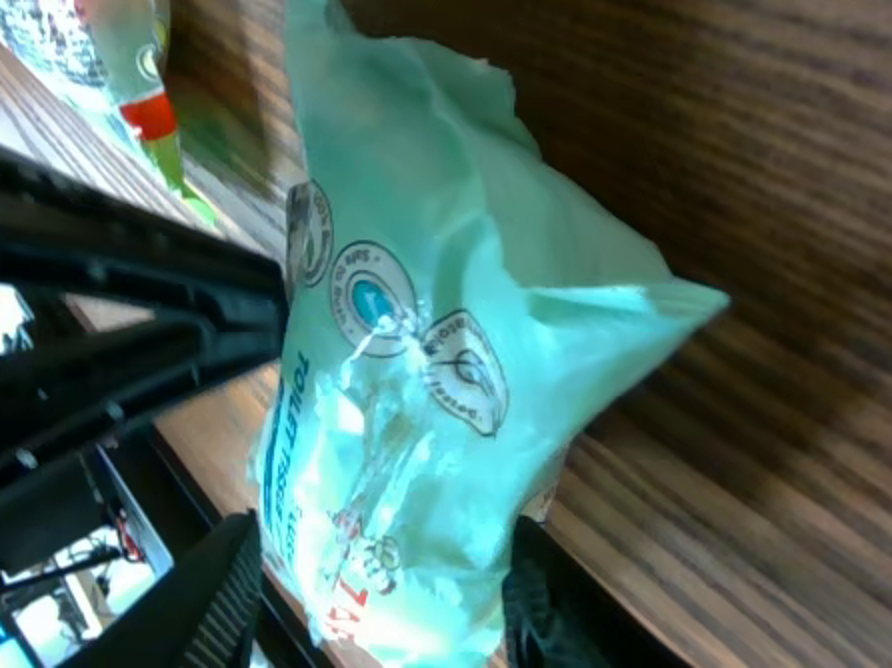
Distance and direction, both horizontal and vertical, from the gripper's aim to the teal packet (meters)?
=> Right by 0.013 m / up by 0.041 m
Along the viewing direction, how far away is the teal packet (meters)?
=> 0.072 m
